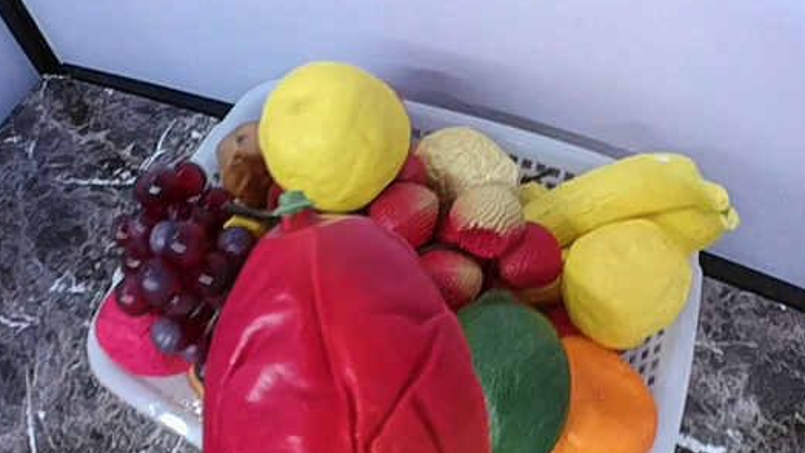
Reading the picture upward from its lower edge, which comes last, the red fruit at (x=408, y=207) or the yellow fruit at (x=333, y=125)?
the yellow fruit
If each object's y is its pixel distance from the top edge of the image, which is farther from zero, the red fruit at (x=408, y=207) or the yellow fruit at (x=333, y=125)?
the red fruit
